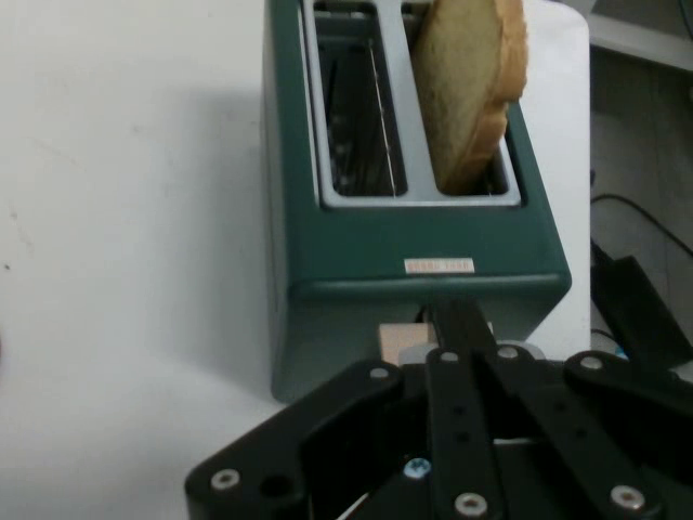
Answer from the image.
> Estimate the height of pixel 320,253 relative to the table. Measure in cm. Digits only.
16.1
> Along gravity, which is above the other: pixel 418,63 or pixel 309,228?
pixel 309,228
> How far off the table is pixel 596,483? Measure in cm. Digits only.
30.4
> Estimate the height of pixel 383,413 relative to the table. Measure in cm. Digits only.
26.5
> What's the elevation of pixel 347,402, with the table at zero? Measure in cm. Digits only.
27.2
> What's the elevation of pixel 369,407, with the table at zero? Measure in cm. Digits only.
26.9
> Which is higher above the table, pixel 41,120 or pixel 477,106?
pixel 477,106
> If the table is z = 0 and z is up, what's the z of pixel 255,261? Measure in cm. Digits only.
0.0
